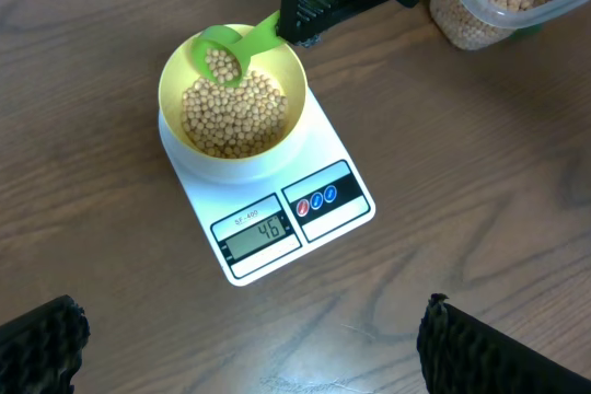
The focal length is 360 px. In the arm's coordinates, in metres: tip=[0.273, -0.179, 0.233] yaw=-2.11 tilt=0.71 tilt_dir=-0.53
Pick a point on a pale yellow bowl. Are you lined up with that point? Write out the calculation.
Pale yellow bowl: pixel (278, 64)
Where the gripper would land if it went straight down: (255, 300)
Error right in the picture ≈ 0.019 m
Error up in the picture ≈ 0.199 m
Picture right, in the arm's axes = (cos(yaw), sin(yaw)) = (cos(-2.11), sin(-2.11)) = (-0.513, -0.858)
Picture up, in the arm's axes = (-sin(yaw), cos(yaw)) = (0.858, -0.513)
Move = error right × picture right + error up × picture up = 0.019 × (-0.513, -0.858) + 0.199 × (0.858, -0.513) = (0.161, -0.118) m
Goal = tip + move = (0.273, -0.179) + (0.161, -0.118) = (0.434, -0.297) m
Length of the move = √(0.161² + (-0.118)²) = 0.200 m
Lined up (within 0.02 m)? 0.200 ≥ 0.02, so no
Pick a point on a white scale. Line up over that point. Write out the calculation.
White scale: pixel (276, 217)
Where the gripper would land if it went straight down: (255, 300)
Error right in the picture ≈ 0.018 m
Error up in the picture ≈ 0.073 m
Picture right, in the arm's axes = (cos(yaw), sin(yaw)) = (cos(-2.11), sin(-2.11)) = (-0.513, -0.858)
Picture up, in the arm's axes = (-sin(yaw), cos(yaw)) = (0.858, -0.513)
Move = error right × picture right + error up × picture up = 0.018 × (-0.513, -0.858) + 0.073 × (0.858, -0.513) = (0.053, -0.053) m
Goal = tip + move = (0.273, -0.179) + (0.053, -0.053) = (0.326, -0.232) m
Length of the move = √(0.053² + (-0.053)²) = 0.075 m
Already lined up (within 0.02 m)? 0.075 ≥ 0.02, so no
